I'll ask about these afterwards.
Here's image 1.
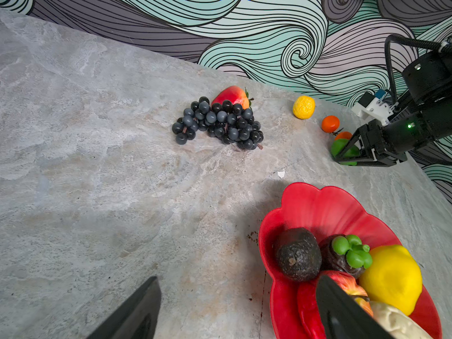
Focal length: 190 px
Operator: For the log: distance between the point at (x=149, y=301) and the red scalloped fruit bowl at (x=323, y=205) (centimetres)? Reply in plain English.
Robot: Around 29.3 centimetres.
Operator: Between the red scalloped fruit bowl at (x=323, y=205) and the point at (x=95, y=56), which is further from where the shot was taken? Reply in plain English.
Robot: The point at (x=95, y=56) is the more distant one.
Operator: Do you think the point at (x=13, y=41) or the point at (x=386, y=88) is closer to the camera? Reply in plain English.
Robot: Looks like the point at (x=13, y=41).
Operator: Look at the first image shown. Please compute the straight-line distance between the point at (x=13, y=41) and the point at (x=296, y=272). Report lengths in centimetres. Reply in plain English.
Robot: Close to 54.5 centimetres.
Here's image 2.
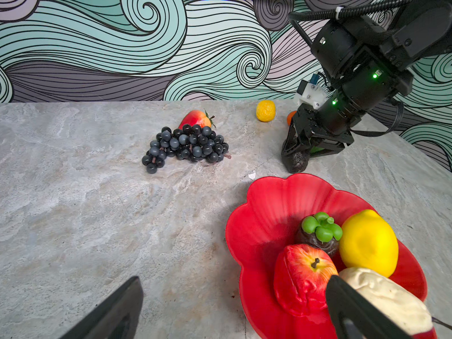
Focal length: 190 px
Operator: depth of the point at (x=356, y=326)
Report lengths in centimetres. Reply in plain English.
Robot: 6.8 centimetres, roughly.
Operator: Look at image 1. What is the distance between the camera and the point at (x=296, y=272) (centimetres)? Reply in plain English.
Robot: About 19.4 centimetres from the camera.
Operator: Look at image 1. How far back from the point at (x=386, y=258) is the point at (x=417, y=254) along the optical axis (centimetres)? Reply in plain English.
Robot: Estimated 11.6 centimetres.
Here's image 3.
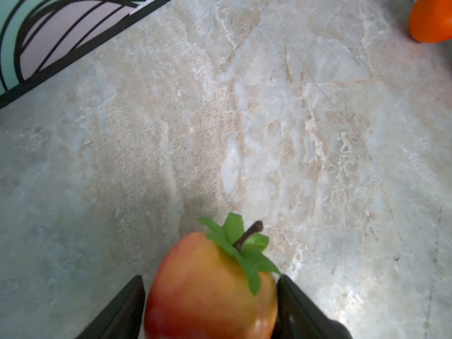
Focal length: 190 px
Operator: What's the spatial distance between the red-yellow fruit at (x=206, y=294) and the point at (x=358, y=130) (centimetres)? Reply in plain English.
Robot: Just about 16.2 centimetres.
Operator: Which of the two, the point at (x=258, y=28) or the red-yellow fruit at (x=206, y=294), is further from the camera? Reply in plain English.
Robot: The point at (x=258, y=28) is deeper.
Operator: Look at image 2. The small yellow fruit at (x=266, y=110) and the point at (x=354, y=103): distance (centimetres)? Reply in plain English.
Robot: Approximately 25.5 centimetres.
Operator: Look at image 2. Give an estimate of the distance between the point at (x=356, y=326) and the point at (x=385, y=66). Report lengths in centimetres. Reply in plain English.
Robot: 28.6 centimetres
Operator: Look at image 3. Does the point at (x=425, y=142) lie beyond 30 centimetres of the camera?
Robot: no
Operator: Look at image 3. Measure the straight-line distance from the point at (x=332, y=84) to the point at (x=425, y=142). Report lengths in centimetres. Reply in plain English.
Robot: Approximately 8.7 centimetres.
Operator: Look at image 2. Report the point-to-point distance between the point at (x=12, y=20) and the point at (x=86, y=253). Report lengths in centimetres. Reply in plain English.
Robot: Around 46.6 centimetres.
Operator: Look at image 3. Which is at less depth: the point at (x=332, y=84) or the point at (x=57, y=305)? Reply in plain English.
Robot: Pretty sure it's the point at (x=57, y=305).
